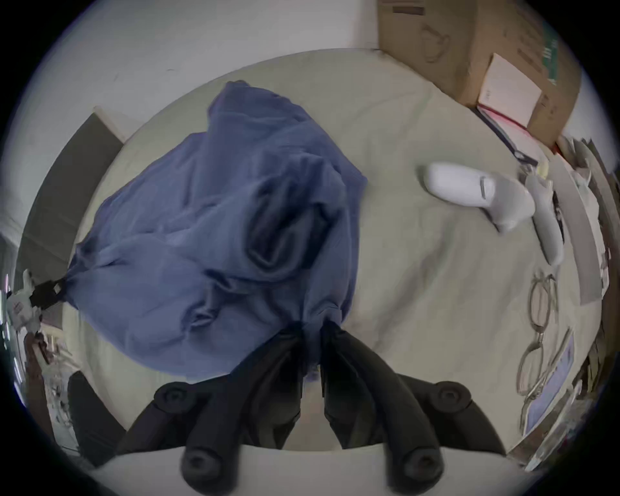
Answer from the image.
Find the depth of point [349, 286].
approx. 13.0 cm
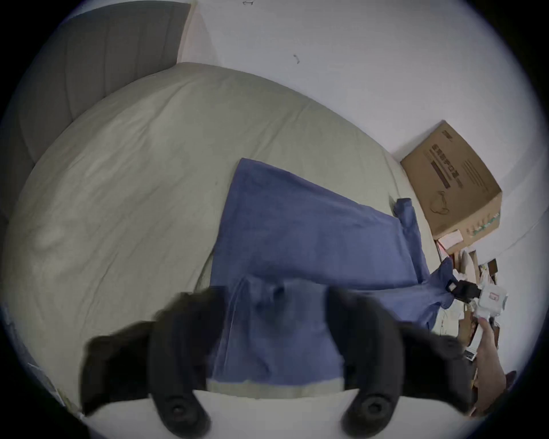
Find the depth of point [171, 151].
approx. 21.5 cm
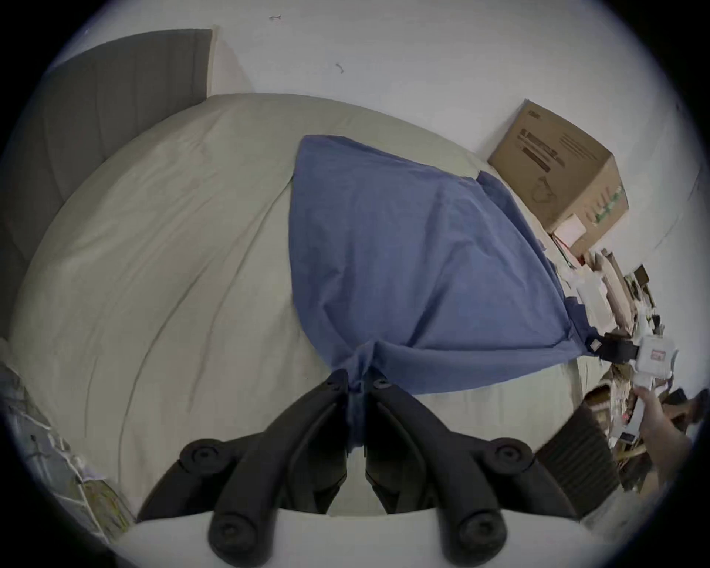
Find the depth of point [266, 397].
approx. 12.1 cm
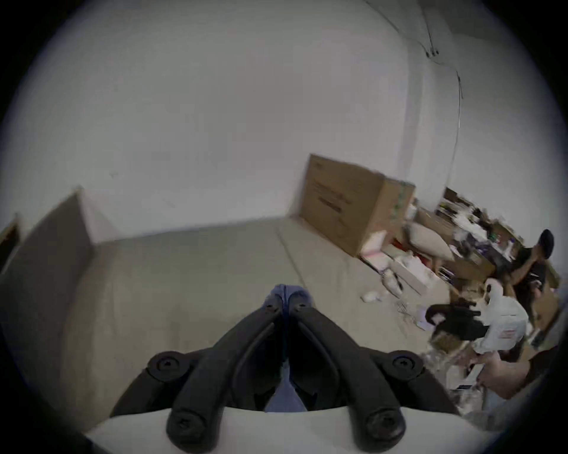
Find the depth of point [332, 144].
approx. 116.3 cm
